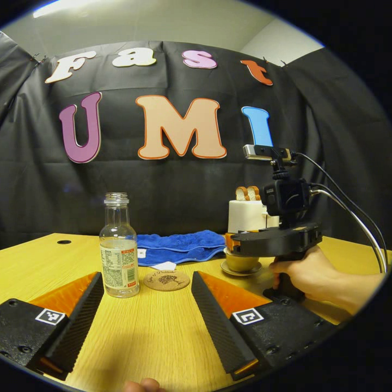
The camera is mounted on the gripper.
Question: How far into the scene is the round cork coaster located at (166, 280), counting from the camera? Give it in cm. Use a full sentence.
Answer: The z-distance from the camera to the round cork coaster located at (166, 280) is 31.1 cm.

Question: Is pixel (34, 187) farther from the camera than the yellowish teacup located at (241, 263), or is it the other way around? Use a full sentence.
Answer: Comparing pixel (34, 187) with the yellowish teacup located at (241, 263), the object at greater depth is pixel (34, 187).

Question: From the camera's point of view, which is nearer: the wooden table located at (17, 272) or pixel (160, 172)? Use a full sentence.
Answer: Between the wooden table located at (17, 272) and pixel (160, 172), the lens is nearest to the wooden table located at (17, 272).

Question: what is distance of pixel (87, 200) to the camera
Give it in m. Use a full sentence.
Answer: Pixel (87, 200) lies at roughly 0.582 m from the camera.

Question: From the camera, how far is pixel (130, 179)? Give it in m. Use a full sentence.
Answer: The estimated depth of pixel (130, 179) from the camera is 0.592 m.

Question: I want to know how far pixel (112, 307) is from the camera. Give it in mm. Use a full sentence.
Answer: Pixel (112, 307) is at a depth of 199 mm.

